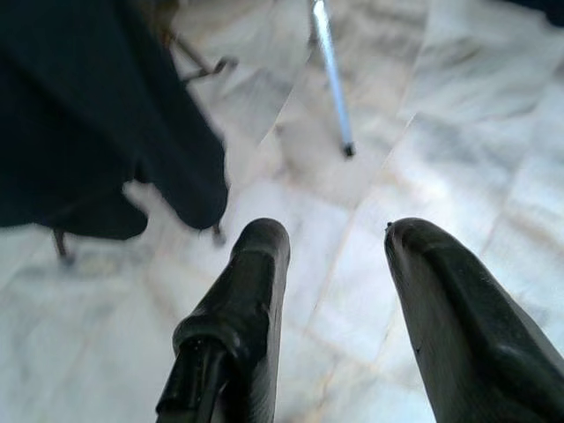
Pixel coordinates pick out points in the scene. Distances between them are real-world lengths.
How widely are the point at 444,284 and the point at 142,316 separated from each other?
2.812 ft

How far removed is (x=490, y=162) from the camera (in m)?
0.83

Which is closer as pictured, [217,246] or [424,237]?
[424,237]

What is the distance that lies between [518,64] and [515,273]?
574 mm

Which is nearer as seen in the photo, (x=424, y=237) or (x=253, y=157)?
(x=424, y=237)

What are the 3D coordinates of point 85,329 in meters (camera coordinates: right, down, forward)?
(-0.460, 0.287, 0.824)

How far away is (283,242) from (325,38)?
78.0 centimetres

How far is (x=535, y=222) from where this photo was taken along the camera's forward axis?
760mm

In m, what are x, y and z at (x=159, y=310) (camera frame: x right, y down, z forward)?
(-0.279, 0.239, 0.809)

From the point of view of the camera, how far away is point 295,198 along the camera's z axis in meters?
0.87

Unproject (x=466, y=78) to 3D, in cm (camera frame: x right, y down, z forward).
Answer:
(49.4, -34.1, 94.4)

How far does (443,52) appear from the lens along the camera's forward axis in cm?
100.6

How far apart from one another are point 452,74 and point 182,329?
108.8 centimetres

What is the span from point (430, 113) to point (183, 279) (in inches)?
29.36

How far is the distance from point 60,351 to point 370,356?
69.9cm

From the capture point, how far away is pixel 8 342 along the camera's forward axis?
2.773 ft

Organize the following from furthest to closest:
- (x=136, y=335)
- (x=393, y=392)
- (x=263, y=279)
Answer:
(x=136, y=335), (x=393, y=392), (x=263, y=279)

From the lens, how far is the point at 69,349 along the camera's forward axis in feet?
2.67

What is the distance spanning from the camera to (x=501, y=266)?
2.393 ft

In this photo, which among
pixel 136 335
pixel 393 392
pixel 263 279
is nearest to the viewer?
pixel 263 279

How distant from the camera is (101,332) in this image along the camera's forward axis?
2.674 ft

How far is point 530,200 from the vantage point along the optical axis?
2.563 ft

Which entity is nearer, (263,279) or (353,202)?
(263,279)
